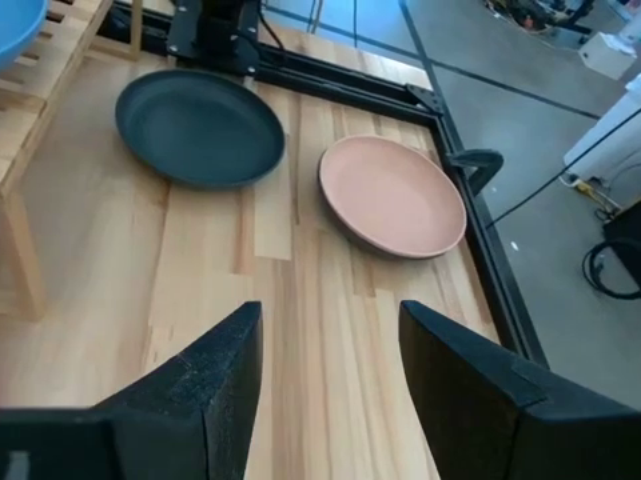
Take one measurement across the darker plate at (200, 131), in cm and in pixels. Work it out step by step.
Actual span ≈ 19.4 cm
Edges: (118, 100), (280, 158)
Span in the image = sqrt((280 - 118)^2 + (158 - 100)^2) = 172 px
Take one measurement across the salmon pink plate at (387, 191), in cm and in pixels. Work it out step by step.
Actual span ≈ 19.7 cm
Edges: (320, 162), (462, 232)
Span in the image = sqrt((462 - 320)^2 + (232 - 162)^2) = 158 px
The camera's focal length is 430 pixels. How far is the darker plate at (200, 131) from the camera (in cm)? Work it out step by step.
Depth = focal length * actual span / span in the image = 430 * 19.4 / 172 = 48.5 cm
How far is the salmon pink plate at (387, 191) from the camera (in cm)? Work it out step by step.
Depth = focal length * actual span / span in the image = 430 * 19.7 / 158 = 53.6 cm
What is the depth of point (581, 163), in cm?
255.4
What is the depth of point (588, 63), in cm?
381.5
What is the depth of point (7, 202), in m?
0.234
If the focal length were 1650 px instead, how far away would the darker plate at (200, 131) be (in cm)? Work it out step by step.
Depth = focal length * actual span / span in the image = 1650 * 19.4 / 172 = 186.1 cm
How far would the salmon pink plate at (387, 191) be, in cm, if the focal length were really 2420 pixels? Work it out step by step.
Depth = focal length * actual span / span in the image = 2420 * 19.7 / 158 = 301.7 cm
